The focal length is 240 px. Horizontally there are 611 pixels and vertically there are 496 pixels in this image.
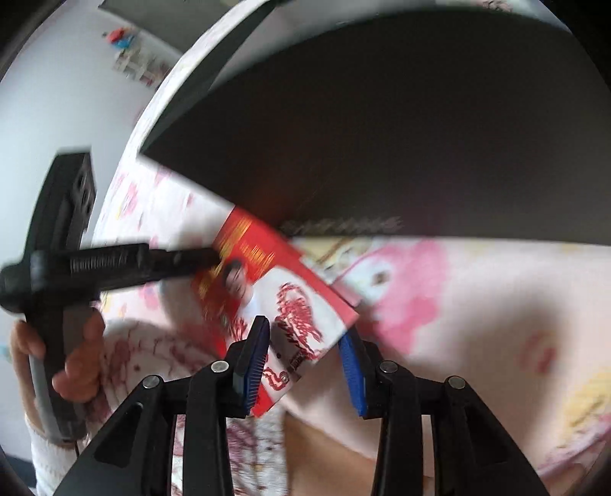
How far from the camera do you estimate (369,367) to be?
84mm

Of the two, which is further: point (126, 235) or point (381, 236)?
point (126, 235)

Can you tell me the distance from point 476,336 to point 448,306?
0.024m

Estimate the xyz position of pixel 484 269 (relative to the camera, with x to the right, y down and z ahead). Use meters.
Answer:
(0.096, 0.005, 0.098)

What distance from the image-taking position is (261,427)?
12.3 cm

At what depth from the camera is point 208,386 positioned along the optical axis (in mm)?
68

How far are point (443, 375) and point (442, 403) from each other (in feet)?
0.156

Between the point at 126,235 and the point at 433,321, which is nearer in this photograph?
the point at 433,321

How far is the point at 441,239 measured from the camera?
116 mm

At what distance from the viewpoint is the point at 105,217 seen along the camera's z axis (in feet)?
1.596

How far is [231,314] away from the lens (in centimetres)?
16.4

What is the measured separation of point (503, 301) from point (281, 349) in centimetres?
12.8

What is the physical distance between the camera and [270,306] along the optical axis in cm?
14.2

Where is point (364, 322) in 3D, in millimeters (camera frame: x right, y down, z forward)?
(36, 36, 131)

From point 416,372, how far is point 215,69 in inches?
8.94

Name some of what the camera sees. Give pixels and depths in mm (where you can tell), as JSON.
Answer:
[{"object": "black box", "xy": [382, 134], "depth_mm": 61}, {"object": "white wall", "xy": [57, 95]}, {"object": "packet", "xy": [275, 275], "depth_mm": 145}]

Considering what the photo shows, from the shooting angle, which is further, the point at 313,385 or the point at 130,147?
the point at 130,147

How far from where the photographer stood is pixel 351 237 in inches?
5.80
